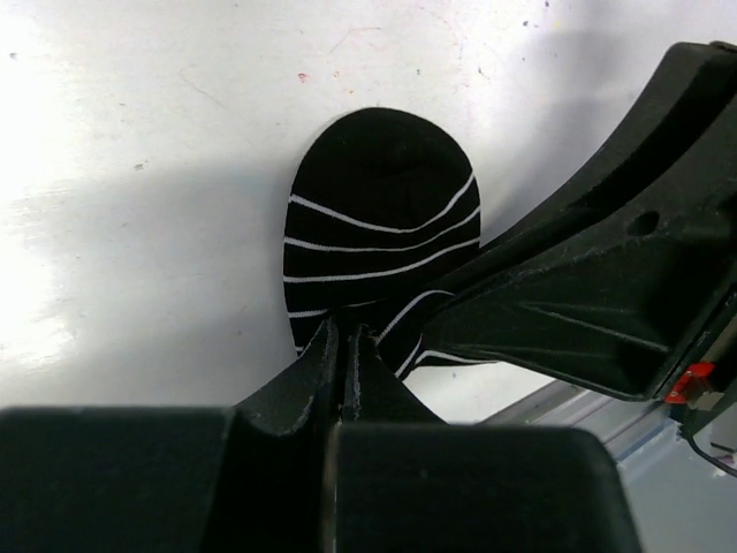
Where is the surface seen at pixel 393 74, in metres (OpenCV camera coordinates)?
(0.009, -0.071, 0.156)

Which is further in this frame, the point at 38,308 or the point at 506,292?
the point at 506,292

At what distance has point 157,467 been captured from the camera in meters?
0.031

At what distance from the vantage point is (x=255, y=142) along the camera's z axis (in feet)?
0.451

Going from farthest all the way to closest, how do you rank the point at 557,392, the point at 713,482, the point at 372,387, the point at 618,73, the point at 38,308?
the point at 713,482
the point at 557,392
the point at 618,73
the point at 38,308
the point at 372,387

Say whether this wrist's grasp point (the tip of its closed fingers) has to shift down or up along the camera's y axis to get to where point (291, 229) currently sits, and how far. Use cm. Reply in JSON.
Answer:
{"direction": "up", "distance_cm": 3.4}

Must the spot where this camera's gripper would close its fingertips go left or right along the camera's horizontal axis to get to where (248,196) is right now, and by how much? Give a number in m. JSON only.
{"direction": "left", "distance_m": 0.031}

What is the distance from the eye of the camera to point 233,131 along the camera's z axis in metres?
0.134

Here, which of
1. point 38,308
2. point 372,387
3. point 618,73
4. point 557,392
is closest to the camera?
point 372,387

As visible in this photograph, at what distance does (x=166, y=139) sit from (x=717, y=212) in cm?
15.0

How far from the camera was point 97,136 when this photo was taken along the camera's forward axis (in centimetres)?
11.7

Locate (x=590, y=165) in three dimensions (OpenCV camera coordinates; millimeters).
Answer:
(77, -39, 155)

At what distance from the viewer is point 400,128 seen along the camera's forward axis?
157mm

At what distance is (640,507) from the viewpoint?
31.8cm

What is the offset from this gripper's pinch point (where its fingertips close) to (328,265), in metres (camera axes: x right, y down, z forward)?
(-0.007, -0.022, 0.002)

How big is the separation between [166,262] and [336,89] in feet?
0.252

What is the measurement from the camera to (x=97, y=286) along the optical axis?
0.124 meters

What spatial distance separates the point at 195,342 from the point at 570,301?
0.121 m

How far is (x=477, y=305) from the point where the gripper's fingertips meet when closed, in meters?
0.044

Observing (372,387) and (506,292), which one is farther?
(506,292)

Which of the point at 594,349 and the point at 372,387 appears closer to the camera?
the point at 372,387

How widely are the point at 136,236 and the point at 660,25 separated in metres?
0.261

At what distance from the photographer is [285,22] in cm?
13.5

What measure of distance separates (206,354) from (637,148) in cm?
14.9

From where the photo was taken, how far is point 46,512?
0.029 meters

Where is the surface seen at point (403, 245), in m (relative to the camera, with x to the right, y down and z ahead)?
(0.013, -0.012, 0.163)

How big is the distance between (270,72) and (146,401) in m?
0.107
